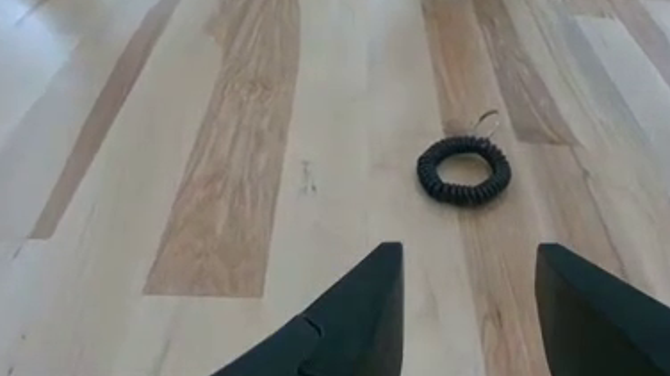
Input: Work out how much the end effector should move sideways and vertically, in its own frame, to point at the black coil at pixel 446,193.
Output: 0.3 centimeters right and 5.7 centimeters down.
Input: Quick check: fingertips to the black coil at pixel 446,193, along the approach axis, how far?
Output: 16.8 centimeters forward.
